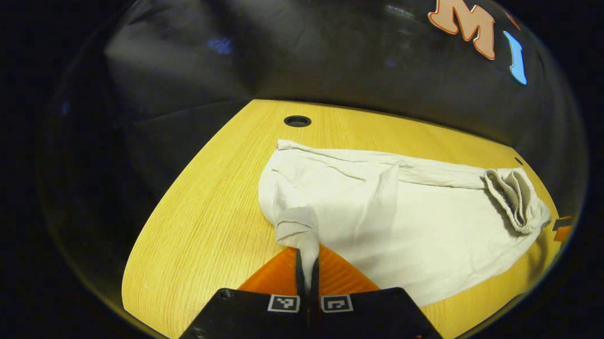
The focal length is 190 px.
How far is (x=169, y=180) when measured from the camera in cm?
49.1

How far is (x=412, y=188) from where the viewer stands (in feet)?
0.690

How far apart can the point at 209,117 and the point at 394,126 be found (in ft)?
1.535

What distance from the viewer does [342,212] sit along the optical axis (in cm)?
17.4

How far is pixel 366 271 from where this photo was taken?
12.7 cm

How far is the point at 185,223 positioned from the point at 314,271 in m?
0.143

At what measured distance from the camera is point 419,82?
0.352 metres

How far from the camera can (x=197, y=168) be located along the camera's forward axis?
0.750 feet

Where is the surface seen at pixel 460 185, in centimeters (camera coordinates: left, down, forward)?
(-25.2, 3.1, 21.4)

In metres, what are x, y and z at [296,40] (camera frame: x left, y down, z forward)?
(0.017, -0.315, 0.305)

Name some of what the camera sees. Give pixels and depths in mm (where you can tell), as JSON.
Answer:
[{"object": "gathered waist", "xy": [512, 195]}, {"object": "trousers", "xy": [403, 227], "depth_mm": 164}, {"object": "table", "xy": [201, 232], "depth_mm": 154}]

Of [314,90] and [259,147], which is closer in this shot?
[259,147]

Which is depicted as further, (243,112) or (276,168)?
(243,112)

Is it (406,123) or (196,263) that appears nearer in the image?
(196,263)

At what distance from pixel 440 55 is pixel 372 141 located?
350 millimetres

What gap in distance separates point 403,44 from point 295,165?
0.406 metres

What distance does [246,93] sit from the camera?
410mm

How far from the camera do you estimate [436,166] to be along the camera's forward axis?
25.0cm
